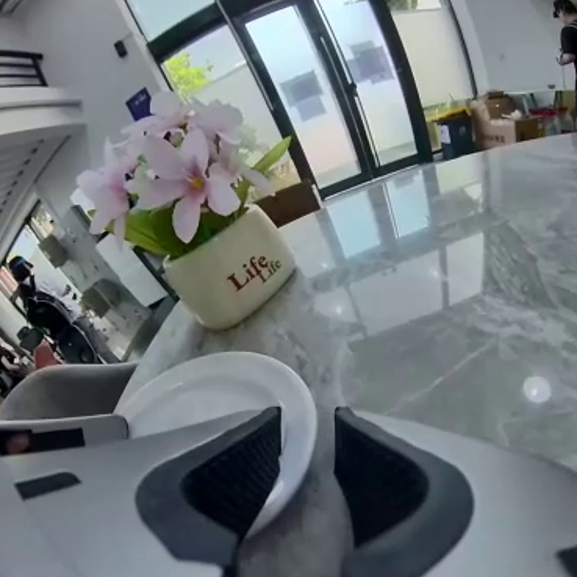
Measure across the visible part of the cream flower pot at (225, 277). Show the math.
Real size ≈ 7.1 cm
Edges: (211, 239), (256, 308)
Apparent size = sqrt((256 - 211)^2 + (308 - 239)^2) = 82 px
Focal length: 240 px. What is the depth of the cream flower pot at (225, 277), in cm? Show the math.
Distance = focal length * real size / apparent size = 240 * 7.1 / 82 = 20.8 cm
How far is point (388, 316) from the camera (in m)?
0.151
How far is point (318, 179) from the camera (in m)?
2.751
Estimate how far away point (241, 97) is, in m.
2.120
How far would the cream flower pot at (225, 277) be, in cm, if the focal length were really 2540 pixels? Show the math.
Distance = focal length * real size / apparent size = 2540 * 7.1 / 82 = 219.9 cm
